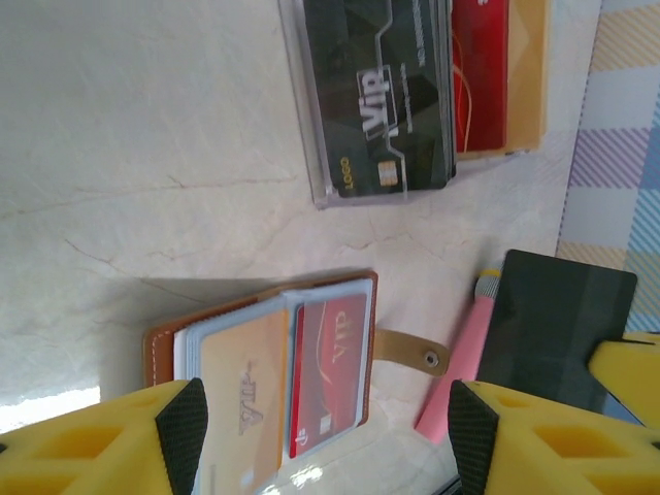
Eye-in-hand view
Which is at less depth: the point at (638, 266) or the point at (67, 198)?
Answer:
The point at (67, 198)
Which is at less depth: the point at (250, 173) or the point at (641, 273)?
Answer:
The point at (250, 173)
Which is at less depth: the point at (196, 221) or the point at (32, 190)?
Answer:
The point at (32, 190)
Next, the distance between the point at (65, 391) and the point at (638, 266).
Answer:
693 mm
